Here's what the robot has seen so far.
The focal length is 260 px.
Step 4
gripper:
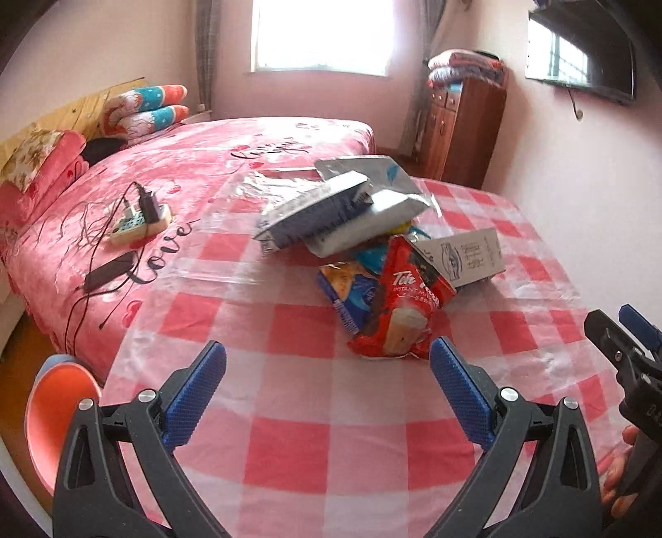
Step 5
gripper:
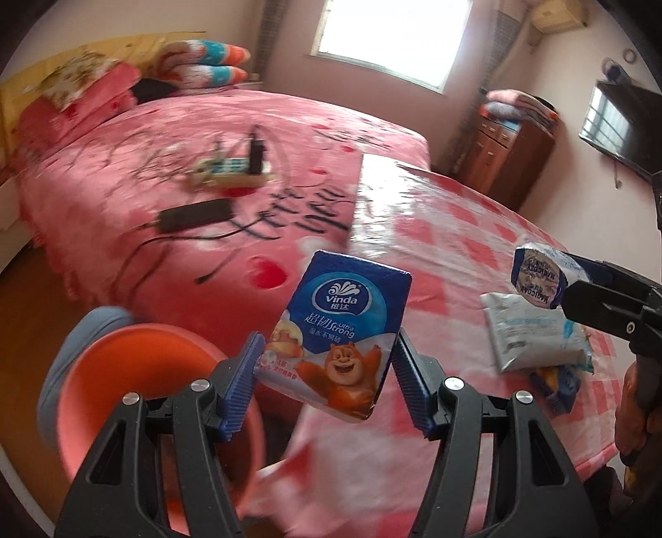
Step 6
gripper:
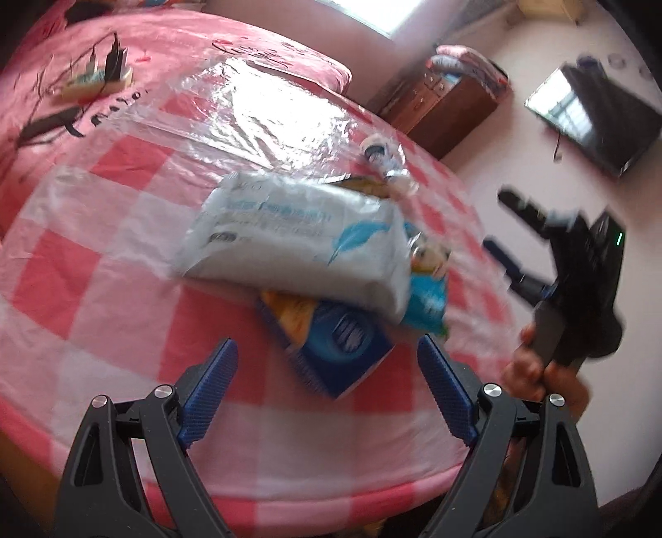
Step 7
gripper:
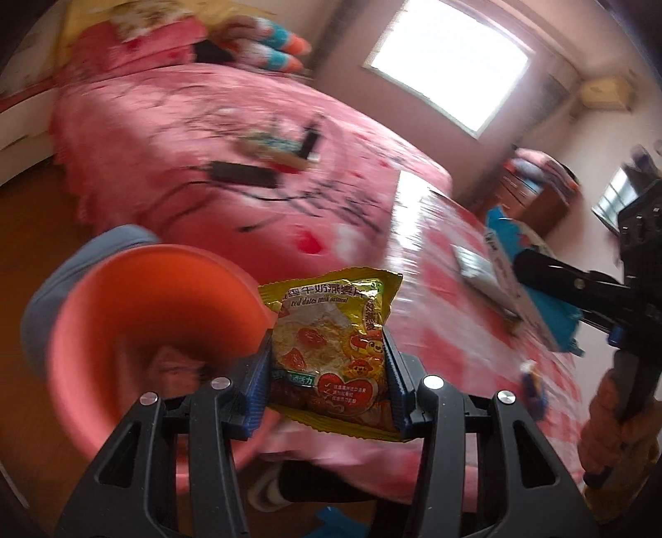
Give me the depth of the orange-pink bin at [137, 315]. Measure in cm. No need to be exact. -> 23 centimetres
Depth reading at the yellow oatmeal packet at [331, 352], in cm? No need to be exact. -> 10 centimetres
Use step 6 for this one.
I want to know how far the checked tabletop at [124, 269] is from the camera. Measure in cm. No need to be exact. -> 11 centimetres
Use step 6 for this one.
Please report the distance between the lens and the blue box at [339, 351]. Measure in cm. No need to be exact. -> 13 centimetres
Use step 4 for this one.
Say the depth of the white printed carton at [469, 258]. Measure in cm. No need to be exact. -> 24 centimetres
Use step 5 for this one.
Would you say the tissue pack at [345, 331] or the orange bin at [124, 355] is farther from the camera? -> the orange bin
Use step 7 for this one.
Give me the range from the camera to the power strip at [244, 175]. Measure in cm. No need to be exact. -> 41 centimetres
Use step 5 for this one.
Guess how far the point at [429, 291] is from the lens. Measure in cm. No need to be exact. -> 23 centimetres
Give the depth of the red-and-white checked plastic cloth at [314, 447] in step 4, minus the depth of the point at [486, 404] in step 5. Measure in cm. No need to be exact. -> 8 centimetres
